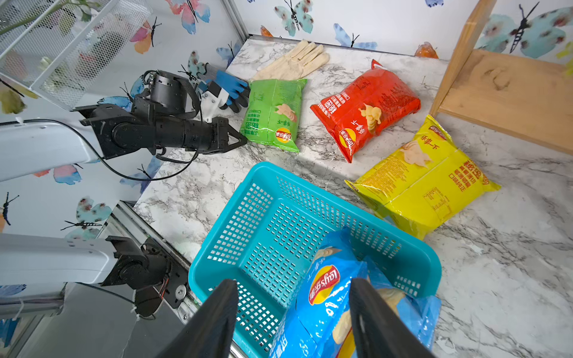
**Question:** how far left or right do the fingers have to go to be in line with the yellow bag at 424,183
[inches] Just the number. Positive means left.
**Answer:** -9.2

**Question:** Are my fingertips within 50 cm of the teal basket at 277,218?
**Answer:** yes

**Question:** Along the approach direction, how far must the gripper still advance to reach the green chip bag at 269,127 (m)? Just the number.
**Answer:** 0.426

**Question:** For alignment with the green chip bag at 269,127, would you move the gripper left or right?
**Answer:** left

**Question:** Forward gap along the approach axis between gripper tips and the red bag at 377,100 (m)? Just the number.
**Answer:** 0.390

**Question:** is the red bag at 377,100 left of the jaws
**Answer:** no

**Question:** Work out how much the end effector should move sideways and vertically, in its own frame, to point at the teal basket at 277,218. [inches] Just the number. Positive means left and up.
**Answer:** [1.1, -7.9]

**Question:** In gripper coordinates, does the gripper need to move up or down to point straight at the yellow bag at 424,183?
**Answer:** down

